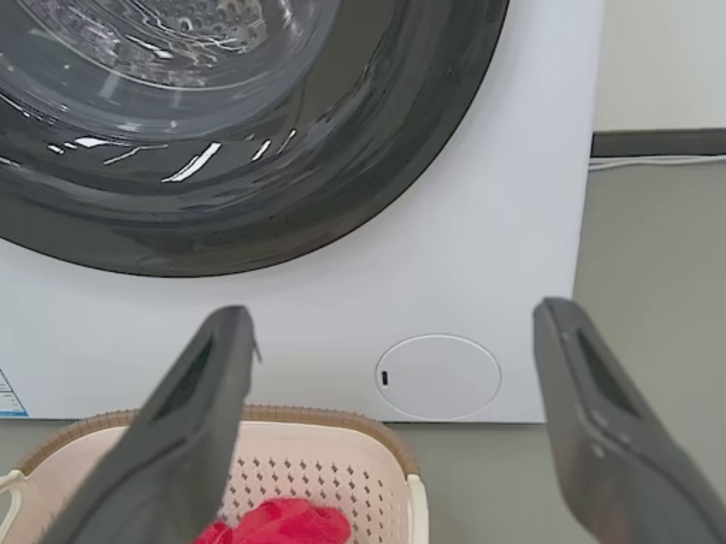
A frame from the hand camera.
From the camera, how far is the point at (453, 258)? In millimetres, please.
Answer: 592
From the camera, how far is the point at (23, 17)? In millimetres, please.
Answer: 526
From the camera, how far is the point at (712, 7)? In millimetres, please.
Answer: 1008
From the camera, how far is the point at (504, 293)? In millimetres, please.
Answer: 613
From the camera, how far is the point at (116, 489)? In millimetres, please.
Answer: 77
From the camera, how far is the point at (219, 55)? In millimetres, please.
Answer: 530
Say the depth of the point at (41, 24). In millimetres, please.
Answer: 529
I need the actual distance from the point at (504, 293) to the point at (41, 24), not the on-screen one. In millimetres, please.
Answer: 426
